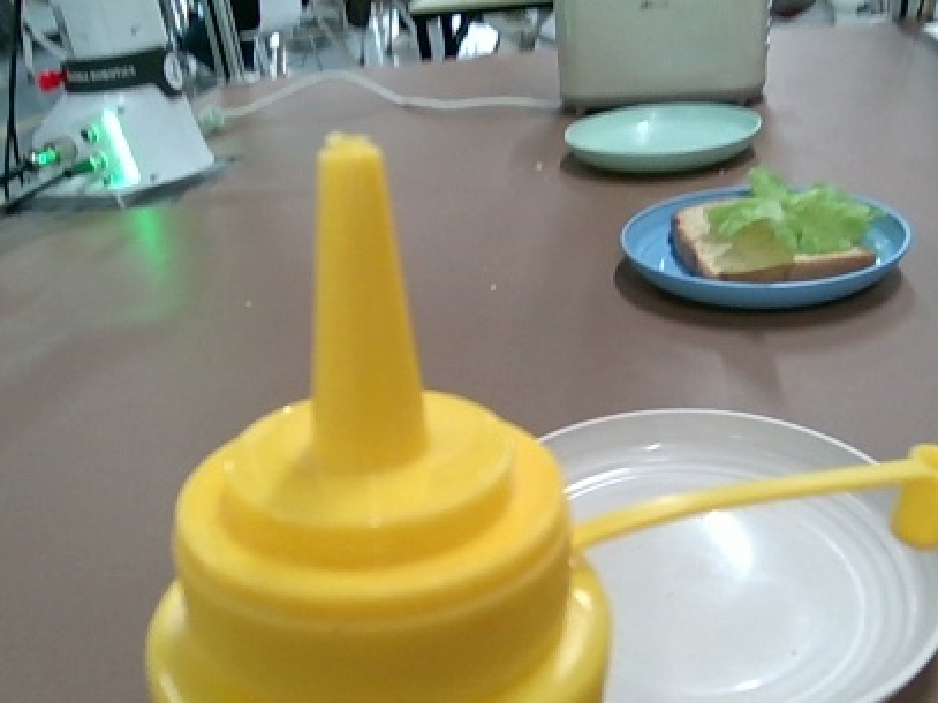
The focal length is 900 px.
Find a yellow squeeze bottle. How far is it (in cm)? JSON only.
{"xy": [379, 632], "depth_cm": 7.7}
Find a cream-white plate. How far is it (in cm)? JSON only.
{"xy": [768, 621], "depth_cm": 34.2}
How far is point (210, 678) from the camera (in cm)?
8.3
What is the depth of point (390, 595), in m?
0.077
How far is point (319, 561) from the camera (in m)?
0.079
